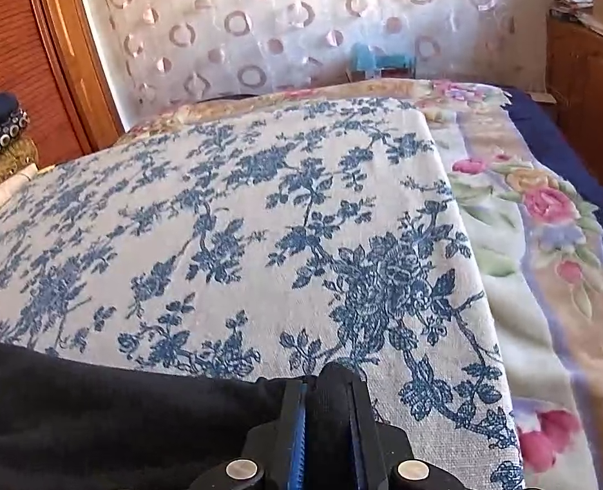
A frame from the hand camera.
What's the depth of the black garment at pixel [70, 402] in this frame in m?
0.136 m.
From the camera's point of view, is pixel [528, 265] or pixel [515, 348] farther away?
Pixel [528, 265].
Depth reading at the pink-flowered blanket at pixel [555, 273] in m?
0.480 m.
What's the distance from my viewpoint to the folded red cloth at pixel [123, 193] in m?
Folded red cloth not found.
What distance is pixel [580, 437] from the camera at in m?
0.291 m.
